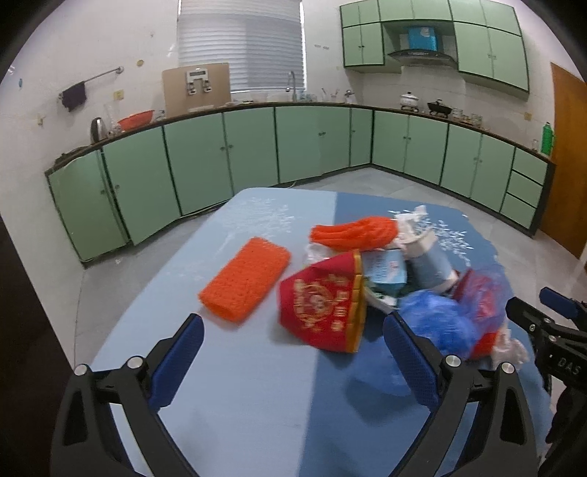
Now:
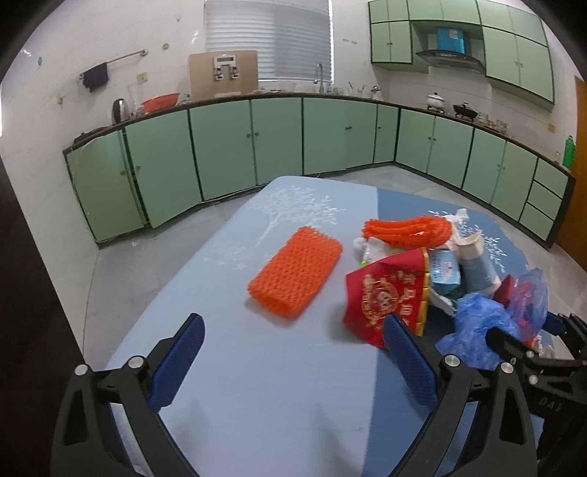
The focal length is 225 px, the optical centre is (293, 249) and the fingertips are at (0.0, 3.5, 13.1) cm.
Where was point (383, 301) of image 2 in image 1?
[317, 304]
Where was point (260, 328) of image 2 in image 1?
[210, 333]
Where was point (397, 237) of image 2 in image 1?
[339, 240]
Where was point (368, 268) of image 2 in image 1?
[301, 273]
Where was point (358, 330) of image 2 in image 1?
[298, 332]
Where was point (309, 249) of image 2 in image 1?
[255, 258]
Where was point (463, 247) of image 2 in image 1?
[409, 245]
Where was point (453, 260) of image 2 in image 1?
[399, 259]
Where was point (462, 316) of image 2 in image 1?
[405, 315]
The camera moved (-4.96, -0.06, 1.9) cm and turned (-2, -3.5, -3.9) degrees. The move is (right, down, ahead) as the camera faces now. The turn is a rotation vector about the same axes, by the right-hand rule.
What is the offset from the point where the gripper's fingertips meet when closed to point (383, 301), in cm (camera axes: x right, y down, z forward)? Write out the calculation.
Same point in image 1: (317, 304)
Lens distortion: too large to triangulate
Depth ≈ 18.8 cm
Right of the camera ≈ 8.1 cm
Down from the camera ≈ 4.6 cm
Offset = (right, down, depth) - fingertips = (8.1, 4.6, 18.8) - (0.0, 3.5, 13.1) = (8.1, 1.1, 5.7) cm
Between the fingers? no
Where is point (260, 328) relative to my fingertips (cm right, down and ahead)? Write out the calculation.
Same point in image 1: (210, 333)
Lens distortion: too large to triangulate
Depth ≈ 21.1 cm
Right of the camera ≈ -3.3 cm
Down from the camera ≈ 7.8 cm
Offset = (right, down, depth) - fingertips = (-3.3, 7.8, 21.1) - (0.0, 3.5, 13.1) = (-3.3, 4.3, 8.0) cm
Between the fingers? no
